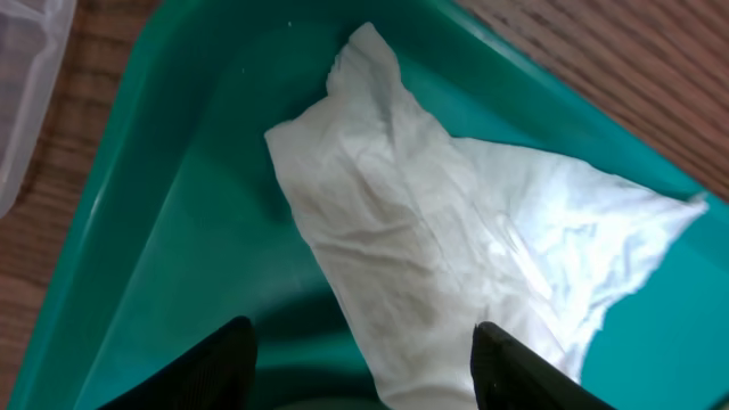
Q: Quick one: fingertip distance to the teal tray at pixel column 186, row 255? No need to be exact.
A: Approx. 6 centimetres
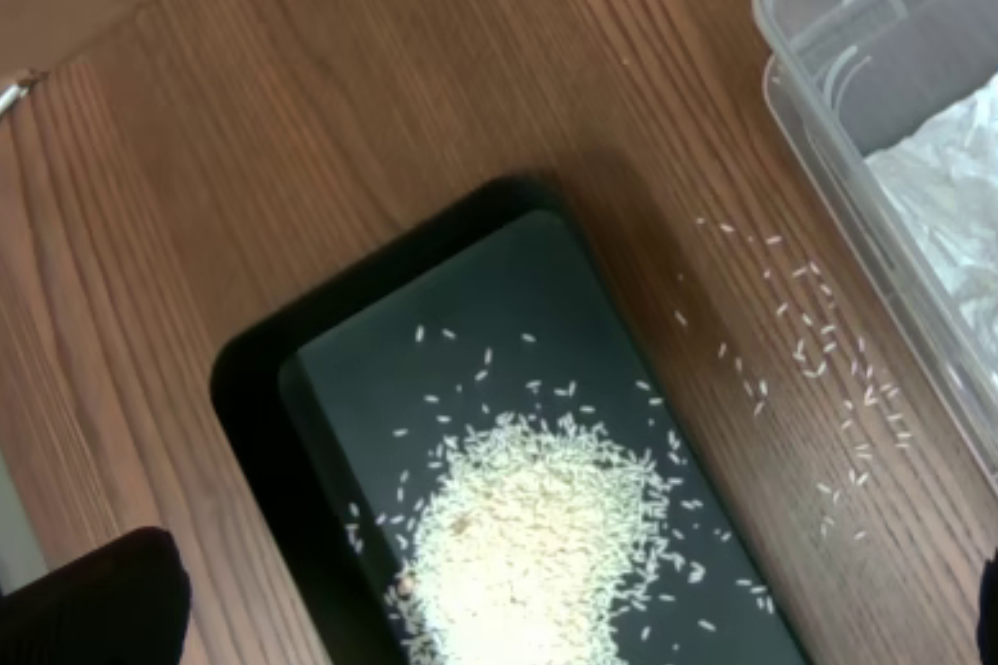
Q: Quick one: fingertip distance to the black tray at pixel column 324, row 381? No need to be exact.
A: Approx. 34 centimetres
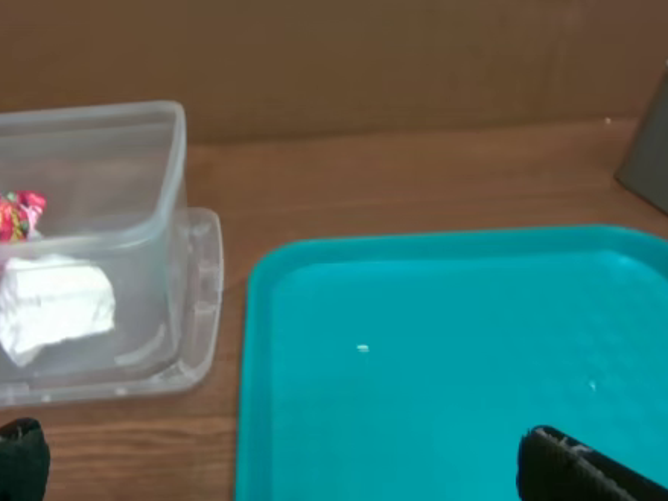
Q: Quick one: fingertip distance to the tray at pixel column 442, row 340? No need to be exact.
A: Approx. 23 centimetres
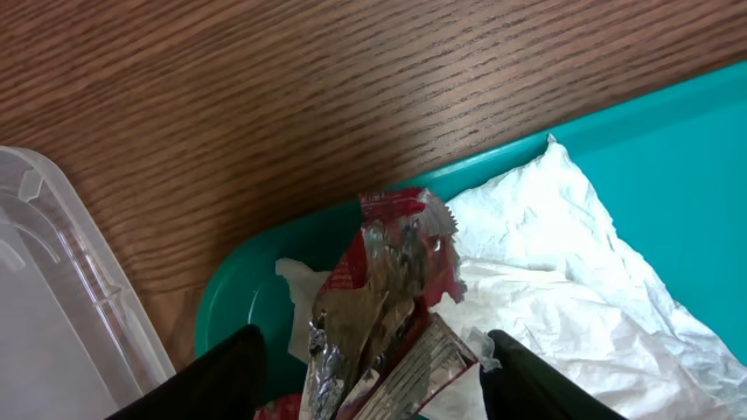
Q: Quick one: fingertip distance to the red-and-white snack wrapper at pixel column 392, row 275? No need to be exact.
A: Approx. 2 centimetres
